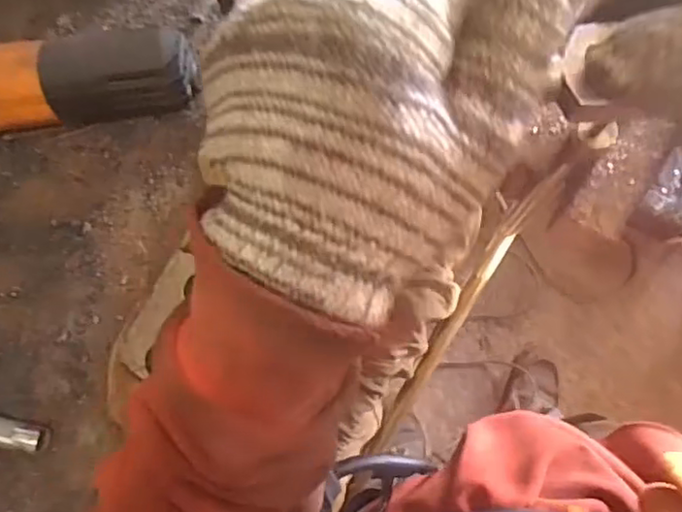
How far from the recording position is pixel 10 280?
0.517 metres

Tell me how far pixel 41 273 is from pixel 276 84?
40.5 centimetres

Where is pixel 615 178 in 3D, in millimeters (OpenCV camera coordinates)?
(117, -33, 276)

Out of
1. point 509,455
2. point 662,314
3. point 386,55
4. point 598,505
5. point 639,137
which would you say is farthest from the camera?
point 662,314

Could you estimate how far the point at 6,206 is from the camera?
1.727ft

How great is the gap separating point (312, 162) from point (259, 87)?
0.029 metres

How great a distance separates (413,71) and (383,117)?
0.049ft

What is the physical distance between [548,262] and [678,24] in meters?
1.151

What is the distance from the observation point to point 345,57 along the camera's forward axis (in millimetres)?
174

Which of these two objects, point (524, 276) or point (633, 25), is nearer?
point (633, 25)

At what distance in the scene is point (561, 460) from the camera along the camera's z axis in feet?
1.445

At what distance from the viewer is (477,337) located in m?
1.273

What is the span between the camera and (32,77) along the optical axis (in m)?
0.459

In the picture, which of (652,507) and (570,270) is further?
(570,270)

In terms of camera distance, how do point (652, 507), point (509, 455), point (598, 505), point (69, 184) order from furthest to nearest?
point (69, 184)
point (509, 455)
point (598, 505)
point (652, 507)

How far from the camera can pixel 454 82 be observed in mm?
190

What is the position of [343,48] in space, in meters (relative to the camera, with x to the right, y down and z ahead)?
(0.001, -0.056, 0.173)

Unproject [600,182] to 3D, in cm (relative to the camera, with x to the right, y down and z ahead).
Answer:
(11.2, -3.1, 27.8)

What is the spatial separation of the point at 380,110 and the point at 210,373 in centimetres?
11.0

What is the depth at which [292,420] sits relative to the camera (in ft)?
0.733

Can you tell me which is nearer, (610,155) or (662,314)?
(610,155)

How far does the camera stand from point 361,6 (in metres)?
0.170
